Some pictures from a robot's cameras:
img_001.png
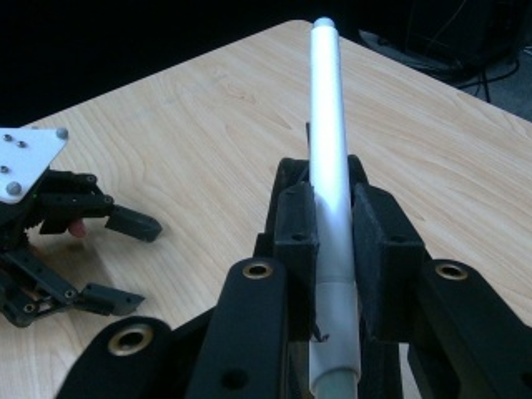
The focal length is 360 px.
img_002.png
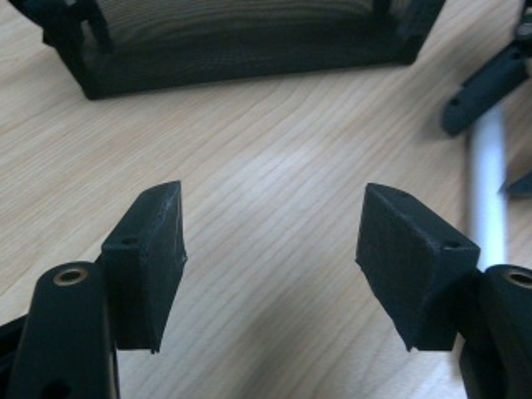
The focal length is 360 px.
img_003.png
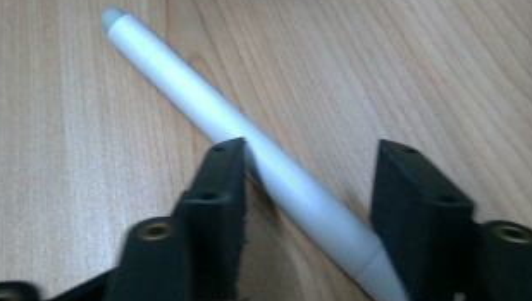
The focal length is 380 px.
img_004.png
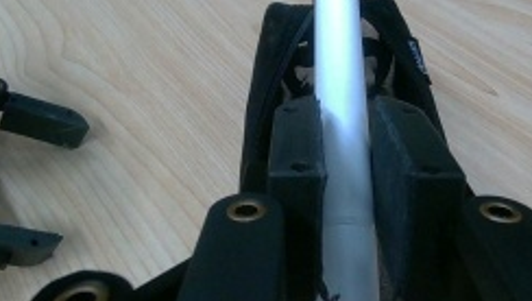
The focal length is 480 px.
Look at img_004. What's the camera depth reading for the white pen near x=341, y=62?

106 mm

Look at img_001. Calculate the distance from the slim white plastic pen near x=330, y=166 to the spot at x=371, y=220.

30 mm

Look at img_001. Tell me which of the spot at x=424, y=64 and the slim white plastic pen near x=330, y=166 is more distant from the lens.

The spot at x=424, y=64

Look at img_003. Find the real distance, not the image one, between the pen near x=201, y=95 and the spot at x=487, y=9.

124 mm

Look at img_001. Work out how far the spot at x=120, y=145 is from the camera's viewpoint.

418 mm

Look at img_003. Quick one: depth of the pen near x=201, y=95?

120 mm

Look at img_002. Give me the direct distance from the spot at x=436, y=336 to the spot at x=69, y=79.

241 mm

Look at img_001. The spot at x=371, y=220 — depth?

82 mm

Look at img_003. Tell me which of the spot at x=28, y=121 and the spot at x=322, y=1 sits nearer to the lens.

The spot at x=28, y=121

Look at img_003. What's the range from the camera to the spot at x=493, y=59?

141 mm

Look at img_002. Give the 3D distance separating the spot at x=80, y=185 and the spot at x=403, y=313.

162 mm

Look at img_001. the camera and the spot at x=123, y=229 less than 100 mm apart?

Nope

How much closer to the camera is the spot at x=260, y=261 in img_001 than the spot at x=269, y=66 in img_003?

60 mm

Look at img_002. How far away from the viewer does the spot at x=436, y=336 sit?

68 mm

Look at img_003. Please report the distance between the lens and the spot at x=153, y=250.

62 mm

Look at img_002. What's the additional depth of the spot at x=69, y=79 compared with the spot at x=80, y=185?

43 mm

